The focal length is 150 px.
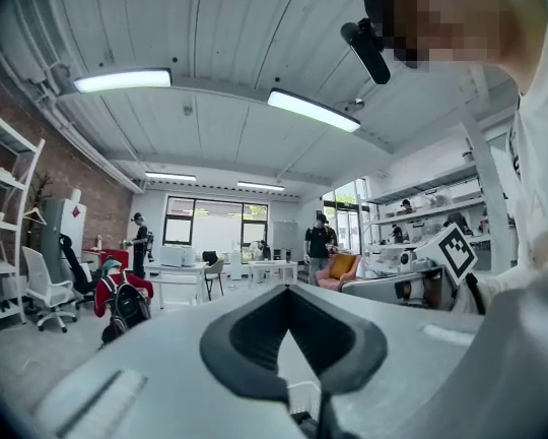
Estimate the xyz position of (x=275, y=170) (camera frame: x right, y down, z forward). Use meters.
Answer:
(0.028, -1.176, 3.542)

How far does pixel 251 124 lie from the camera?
6.884 feet

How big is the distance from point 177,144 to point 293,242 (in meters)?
4.272

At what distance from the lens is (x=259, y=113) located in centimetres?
186.7

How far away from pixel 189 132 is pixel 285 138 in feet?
5.435

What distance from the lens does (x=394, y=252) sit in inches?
82.22

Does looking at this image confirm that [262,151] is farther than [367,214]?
No

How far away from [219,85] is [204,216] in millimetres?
4042

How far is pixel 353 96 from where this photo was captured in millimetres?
1429

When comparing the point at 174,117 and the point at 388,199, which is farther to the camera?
the point at 388,199

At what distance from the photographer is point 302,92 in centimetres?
149.7

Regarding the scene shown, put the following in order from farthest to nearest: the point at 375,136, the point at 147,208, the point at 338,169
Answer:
the point at 147,208 → the point at 338,169 → the point at 375,136

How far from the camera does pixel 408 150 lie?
6.625ft

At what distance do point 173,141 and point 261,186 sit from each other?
2.109 metres

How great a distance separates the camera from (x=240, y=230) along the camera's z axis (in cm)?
506.1

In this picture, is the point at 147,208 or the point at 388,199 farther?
the point at 147,208

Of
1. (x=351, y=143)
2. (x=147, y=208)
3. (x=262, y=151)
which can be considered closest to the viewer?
(x=351, y=143)

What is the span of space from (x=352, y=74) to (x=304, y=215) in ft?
15.691

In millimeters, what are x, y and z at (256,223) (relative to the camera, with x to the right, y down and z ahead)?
(-611, 126, 5260)

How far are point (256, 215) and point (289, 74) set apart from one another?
4342 mm

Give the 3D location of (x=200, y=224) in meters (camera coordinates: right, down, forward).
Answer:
(-2.349, 0.164, 4.696)

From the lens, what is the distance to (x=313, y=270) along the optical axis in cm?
287.2

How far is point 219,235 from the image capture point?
4.840 m
